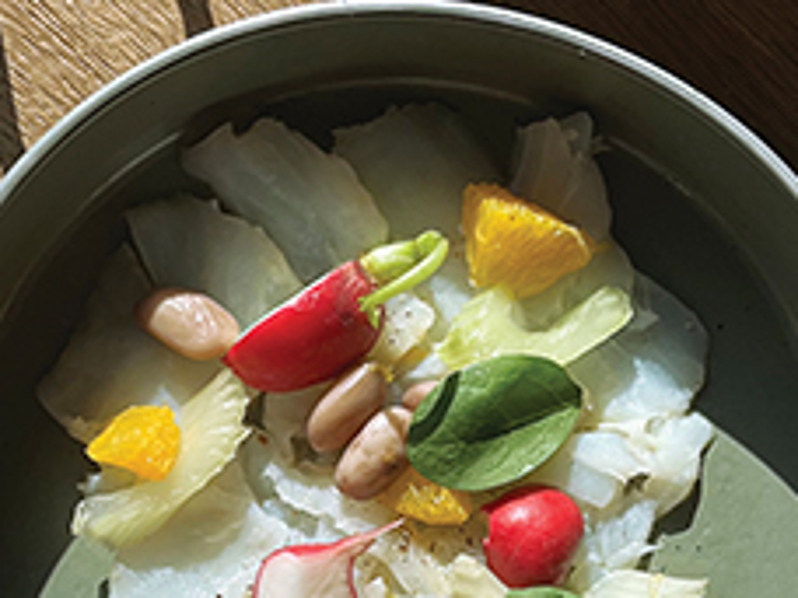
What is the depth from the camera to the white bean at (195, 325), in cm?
62.9
